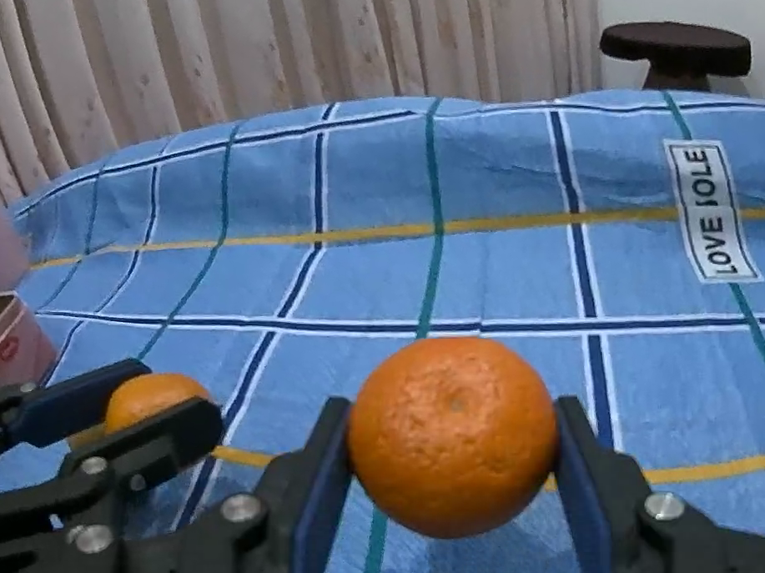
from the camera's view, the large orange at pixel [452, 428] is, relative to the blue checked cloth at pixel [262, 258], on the right.
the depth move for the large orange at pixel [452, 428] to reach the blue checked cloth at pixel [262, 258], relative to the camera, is farther
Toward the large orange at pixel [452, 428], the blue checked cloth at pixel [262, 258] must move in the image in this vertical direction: down.
